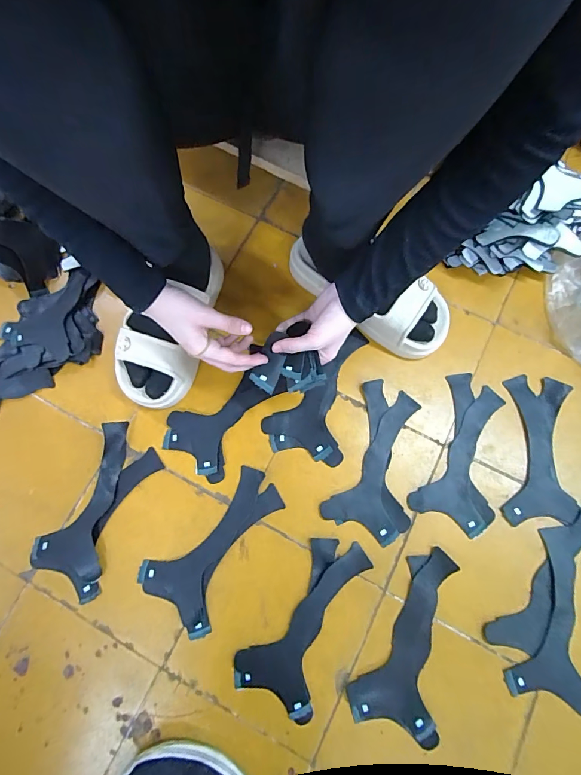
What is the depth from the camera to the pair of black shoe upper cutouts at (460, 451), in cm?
51.9
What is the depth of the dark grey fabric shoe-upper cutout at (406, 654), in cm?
46.2
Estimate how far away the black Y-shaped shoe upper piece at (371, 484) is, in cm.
52.1
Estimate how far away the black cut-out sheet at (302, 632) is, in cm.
47.1
